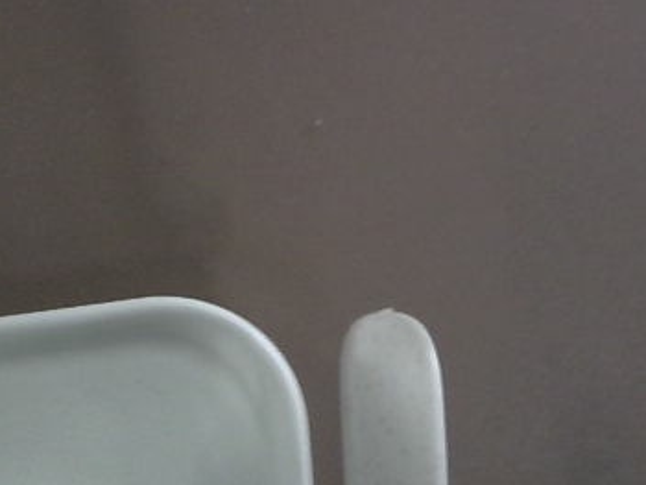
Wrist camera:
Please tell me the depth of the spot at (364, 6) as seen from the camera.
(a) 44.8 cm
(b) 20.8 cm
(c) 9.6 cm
b
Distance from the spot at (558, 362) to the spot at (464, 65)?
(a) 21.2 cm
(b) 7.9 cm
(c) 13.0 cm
b
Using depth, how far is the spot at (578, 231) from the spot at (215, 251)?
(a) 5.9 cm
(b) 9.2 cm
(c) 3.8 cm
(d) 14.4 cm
b
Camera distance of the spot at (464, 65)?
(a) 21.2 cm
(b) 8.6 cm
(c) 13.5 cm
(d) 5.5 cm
a
